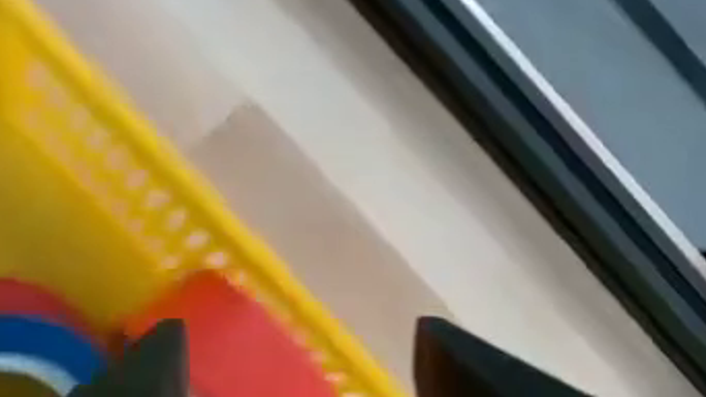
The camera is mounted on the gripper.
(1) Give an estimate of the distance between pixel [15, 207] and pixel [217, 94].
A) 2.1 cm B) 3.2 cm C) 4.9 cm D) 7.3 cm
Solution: D)
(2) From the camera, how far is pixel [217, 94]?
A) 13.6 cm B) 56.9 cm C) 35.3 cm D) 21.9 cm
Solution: D)
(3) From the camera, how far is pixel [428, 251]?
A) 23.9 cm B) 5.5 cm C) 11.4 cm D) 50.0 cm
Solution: A)
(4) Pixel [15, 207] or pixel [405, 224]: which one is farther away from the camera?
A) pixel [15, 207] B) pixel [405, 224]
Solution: B)
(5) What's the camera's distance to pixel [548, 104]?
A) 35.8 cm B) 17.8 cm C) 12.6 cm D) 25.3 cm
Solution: D)
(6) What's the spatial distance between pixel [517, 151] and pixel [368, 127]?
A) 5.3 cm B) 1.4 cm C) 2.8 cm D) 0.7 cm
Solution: A)
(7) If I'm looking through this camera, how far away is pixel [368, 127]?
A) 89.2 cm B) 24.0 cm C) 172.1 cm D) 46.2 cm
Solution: B)
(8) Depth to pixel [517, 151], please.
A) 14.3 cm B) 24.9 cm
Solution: B)
